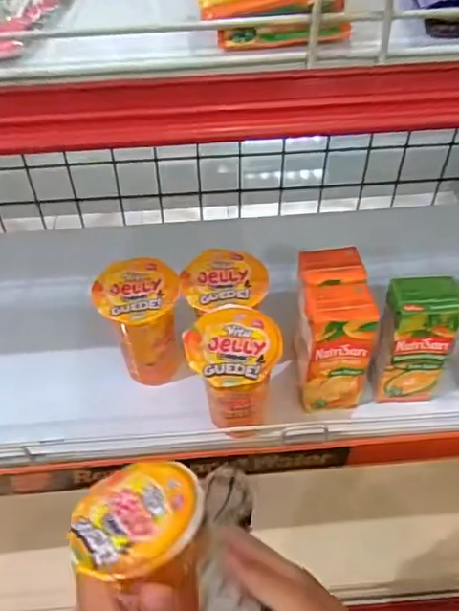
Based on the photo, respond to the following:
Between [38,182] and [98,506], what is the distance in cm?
46.0

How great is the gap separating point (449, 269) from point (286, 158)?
0.22 meters

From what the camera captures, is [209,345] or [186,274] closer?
[209,345]

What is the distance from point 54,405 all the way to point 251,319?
24.0cm

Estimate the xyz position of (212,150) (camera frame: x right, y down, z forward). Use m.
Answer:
(-0.020, -0.180, 0.641)

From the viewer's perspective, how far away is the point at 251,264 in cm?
46.5

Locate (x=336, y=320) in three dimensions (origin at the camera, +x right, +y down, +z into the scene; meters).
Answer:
(0.079, 0.011, 0.414)

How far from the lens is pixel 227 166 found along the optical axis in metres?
0.66

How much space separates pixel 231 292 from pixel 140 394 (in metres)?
0.17

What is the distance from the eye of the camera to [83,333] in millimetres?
594

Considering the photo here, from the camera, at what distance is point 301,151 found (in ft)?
2.13

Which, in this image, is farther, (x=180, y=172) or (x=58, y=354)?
(x=180, y=172)

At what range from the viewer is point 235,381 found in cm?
39.0

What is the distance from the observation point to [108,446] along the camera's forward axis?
45.0 cm

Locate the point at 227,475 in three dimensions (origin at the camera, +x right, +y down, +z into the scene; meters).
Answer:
(-0.002, 0.112, 0.367)

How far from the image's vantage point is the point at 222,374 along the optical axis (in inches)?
15.47

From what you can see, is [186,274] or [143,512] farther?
[186,274]

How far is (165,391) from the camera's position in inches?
21.87

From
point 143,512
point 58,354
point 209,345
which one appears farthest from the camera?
point 58,354

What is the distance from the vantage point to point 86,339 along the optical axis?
59.4cm

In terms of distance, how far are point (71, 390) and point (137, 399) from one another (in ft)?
0.21

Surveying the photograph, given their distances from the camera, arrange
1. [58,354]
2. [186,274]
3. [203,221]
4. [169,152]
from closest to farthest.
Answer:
1. [186,274]
2. [58,354]
3. [169,152]
4. [203,221]

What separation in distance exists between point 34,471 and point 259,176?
41.0 cm
